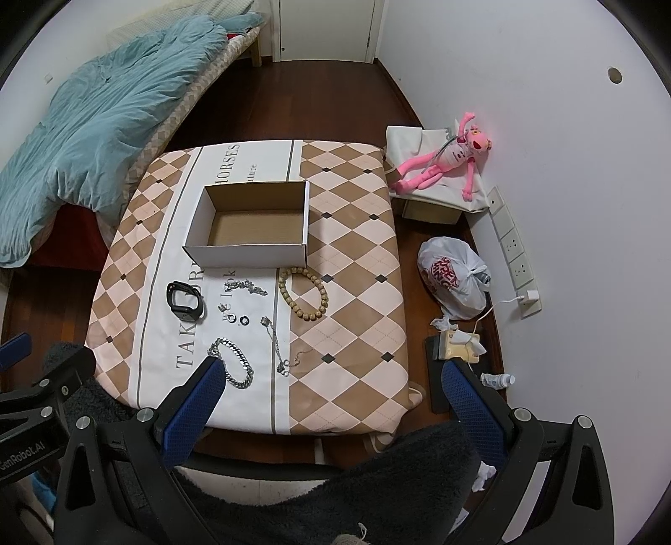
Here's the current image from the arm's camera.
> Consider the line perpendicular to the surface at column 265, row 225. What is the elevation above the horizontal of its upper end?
89 degrees.
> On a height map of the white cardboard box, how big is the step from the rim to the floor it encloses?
6.8 cm.
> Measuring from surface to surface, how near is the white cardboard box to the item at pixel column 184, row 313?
3.4 cm.
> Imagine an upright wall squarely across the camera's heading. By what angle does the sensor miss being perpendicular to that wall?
26 degrees.
